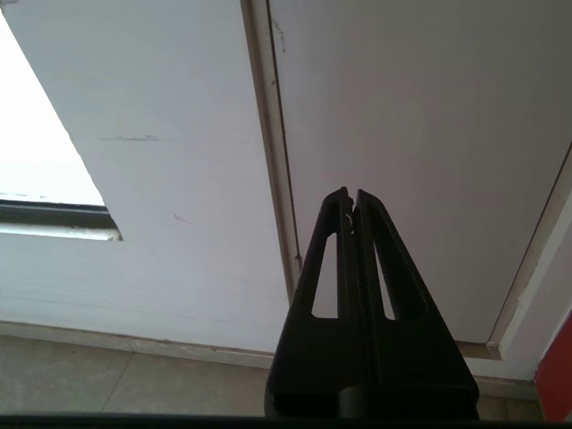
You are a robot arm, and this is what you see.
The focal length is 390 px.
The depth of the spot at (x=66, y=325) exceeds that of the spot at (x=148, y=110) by 61 centimeters.
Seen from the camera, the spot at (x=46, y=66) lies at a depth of 71 centimeters.
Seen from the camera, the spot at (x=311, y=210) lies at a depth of 82 centimeters.
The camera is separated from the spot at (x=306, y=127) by 71 centimeters.
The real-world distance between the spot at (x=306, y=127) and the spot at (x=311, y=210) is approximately 19 centimeters.
